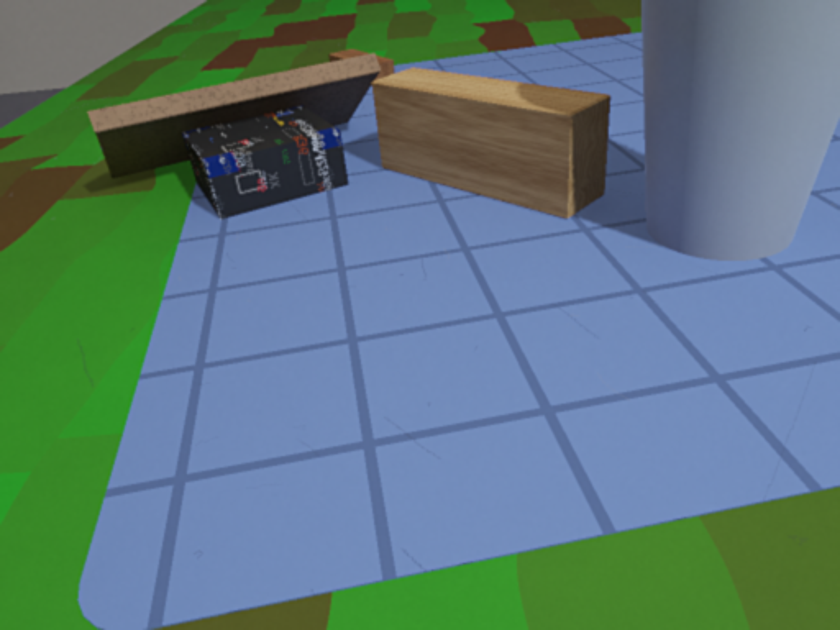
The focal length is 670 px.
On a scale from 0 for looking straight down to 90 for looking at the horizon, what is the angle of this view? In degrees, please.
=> 57 degrees
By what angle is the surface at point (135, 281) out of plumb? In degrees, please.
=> 90 degrees
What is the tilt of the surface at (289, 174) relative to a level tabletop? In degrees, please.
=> 90 degrees
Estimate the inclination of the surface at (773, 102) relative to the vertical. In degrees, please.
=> 6 degrees
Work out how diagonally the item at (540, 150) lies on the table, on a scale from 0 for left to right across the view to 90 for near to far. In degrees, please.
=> 44 degrees
